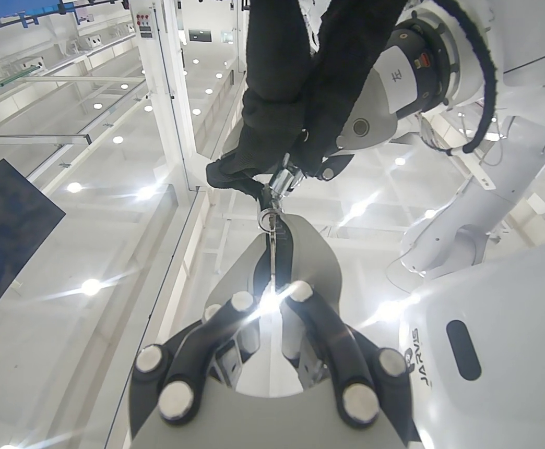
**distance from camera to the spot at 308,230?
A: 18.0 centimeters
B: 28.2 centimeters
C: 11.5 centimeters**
C: 11.5 centimeters

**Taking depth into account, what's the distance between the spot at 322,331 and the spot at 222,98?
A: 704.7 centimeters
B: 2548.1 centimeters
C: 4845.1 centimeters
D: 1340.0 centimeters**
A: 704.7 centimeters

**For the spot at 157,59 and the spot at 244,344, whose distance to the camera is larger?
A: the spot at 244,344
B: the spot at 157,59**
B: the spot at 157,59

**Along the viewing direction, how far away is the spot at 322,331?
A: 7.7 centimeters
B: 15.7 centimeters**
A: 7.7 centimeters

